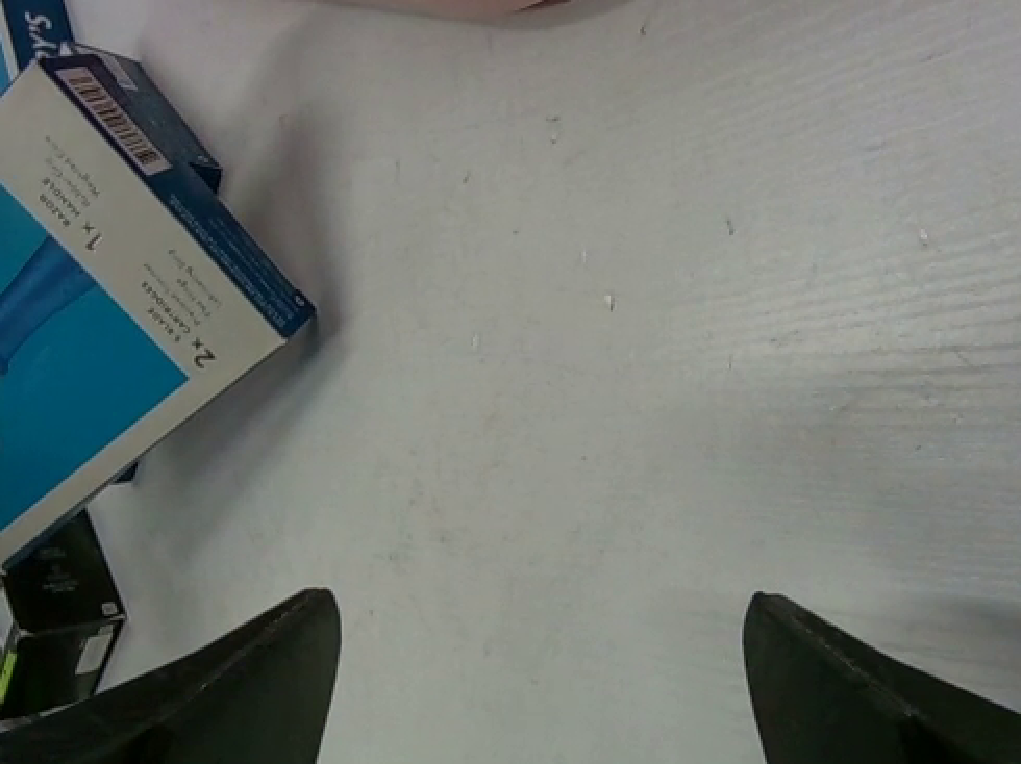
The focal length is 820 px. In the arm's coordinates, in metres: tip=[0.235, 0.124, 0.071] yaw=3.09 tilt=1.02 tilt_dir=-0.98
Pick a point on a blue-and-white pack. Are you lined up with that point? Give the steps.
Blue-and-white pack: at (76, 292)
Spot straight below the gripper: (731, 547)
Error right in the picture ≈ -0.215 m
Error up in the picture ≈ 0.072 m
Picture right, in the arm's axes = (cos(yaw), sin(yaw)) = (cos(3.09), sin(3.09)) = (-0.999, 0.052)
Picture up, in the arm's axes = (-sin(yaw), cos(yaw)) = (-0.052, -0.999)
Move = error right × picture right + error up × picture up = -0.215 × (-0.999, 0.052) + 0.072 × (-0.052, -0.999) = (0.211, -0.083) m
New position = tip + move = (0.235, 0.124) + (0.211, -0.083) = (0.446, 0.041) m
Length of the move = √(0.211² + (-0.083)²) = 0.227 m
Lined up (within 0.02 m)? 0.227 ≥ 0.02, so no
